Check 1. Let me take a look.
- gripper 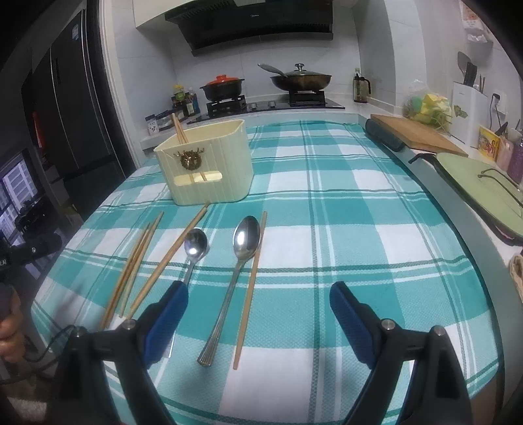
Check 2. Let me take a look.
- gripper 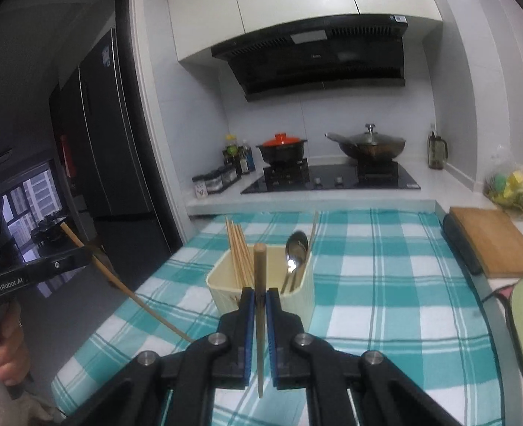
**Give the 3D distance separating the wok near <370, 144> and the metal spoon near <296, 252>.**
64.8 cm.

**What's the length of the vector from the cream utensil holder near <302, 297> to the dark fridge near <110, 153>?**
120.1 cm.

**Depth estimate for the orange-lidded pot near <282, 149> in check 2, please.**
100.5 cm.

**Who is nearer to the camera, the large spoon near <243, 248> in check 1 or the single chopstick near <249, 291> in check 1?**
The single chopstick.

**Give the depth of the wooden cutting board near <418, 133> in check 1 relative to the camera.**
36.4 cm.

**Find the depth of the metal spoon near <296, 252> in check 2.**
38.4 cm.

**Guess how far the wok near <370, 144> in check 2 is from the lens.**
79.5 cm.

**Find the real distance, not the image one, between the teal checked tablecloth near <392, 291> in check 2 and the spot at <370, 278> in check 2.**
6.3 cm.

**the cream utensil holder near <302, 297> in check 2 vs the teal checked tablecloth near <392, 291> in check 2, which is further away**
The teal checked tablecloth.

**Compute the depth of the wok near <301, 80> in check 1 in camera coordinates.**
74.0 cm.

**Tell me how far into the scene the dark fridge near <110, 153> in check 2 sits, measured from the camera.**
101.1 cm.

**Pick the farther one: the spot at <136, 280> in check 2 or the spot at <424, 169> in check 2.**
The spot at <136, 280> in check 2.

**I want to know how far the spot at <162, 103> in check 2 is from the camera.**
86.9 cm.

